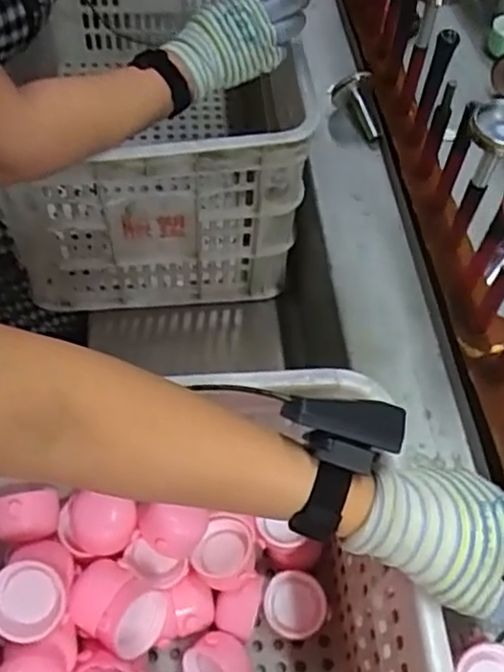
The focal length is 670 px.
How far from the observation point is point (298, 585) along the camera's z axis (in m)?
0.668

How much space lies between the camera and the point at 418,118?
0.776 meters

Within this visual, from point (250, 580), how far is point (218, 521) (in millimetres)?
60

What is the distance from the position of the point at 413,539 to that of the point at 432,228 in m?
0.387

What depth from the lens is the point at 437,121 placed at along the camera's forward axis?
2.219ft

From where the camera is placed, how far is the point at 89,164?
0.611 metres

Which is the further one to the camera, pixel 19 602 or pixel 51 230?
pixel 51 230

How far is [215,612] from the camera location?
0.631m

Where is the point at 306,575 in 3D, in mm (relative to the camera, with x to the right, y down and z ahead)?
(53, 232, 670)

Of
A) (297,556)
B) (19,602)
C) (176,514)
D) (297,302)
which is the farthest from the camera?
(297,302)

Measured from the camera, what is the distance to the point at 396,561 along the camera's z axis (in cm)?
41.4

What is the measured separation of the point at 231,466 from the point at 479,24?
30.45 inches

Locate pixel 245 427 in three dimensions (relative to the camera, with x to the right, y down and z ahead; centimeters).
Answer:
(-0.4, 5.3, 39.6)

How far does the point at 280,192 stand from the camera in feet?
2.339

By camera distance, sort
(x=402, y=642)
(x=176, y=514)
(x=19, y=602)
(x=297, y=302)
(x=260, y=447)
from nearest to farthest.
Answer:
(x=260, y=447) < (x=402, y=642) < (x=19, y=602) < (x=176, y=514) < (x=297, y=302)

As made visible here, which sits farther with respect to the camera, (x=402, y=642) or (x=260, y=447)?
(x=402, y=642)

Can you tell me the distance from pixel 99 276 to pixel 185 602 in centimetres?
39.7

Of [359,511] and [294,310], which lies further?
[294,310]

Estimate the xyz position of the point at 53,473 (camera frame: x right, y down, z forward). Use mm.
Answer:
(-107, 74, 364)

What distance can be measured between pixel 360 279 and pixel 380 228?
72mm

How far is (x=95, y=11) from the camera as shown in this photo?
98.3 centimetres

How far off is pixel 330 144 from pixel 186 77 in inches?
8.78

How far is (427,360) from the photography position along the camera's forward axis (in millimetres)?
639
